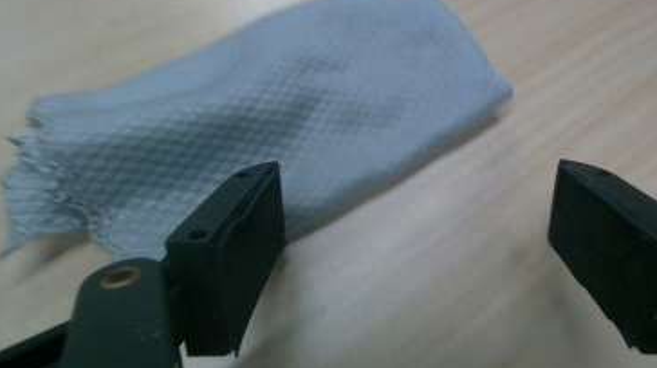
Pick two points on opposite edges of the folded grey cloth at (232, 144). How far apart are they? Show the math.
Physical size: about 14.3 cm
Edges: (10, 226), (483, 53)
Apparent size = sqrt((483 - 10)^2 + (226 - 53)^2) = 504 px
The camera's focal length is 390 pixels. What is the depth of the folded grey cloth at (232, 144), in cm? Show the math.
Depth = focal length * physical size / apparent size = 390 * 14.3 / 504 = 11.1 cm
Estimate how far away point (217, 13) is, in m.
0.153
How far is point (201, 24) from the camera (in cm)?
15.0
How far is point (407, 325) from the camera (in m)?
0.103
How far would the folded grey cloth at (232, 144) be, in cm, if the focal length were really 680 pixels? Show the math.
Depth = focal length * physical size / apparent size = 680 * 14.3 / 504 = 19.3 cm
